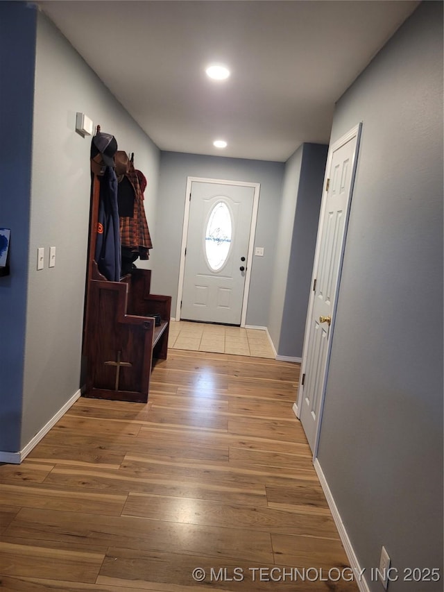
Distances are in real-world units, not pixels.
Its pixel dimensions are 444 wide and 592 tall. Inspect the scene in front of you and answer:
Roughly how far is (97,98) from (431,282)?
261 centimetres

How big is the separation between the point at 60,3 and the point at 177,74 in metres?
0.90

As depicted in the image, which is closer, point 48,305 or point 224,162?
point 48,305

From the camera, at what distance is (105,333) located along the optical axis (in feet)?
10.5

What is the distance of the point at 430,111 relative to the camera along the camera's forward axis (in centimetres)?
149

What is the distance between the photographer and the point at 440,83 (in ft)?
4.71

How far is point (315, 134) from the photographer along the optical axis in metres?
3.92

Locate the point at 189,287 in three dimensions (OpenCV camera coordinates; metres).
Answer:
(-0.47, -0.12, 6.05)

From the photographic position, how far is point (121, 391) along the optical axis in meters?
3.27

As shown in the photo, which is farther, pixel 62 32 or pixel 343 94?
pixel 343 94

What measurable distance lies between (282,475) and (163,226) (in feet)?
13.7

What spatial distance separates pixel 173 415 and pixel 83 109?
220cm

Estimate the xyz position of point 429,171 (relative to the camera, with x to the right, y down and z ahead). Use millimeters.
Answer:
(724, -434, 1456)

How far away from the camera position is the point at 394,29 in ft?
6.16

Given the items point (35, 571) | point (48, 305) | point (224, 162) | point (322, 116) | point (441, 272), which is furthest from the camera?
point (224, 162)

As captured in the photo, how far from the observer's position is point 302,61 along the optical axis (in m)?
2.32

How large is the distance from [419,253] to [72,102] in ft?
7.14

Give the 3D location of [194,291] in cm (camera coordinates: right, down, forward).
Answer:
(-40, -6, 606)

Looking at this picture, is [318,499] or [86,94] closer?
[318,499]

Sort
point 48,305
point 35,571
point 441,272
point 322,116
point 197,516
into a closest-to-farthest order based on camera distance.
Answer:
point 441,272
point 35,571
point 197,516
point 48,305
point 322,116

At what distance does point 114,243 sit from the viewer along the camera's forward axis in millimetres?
3160

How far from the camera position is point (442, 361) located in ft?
4.00

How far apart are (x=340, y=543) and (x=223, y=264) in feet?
14.4
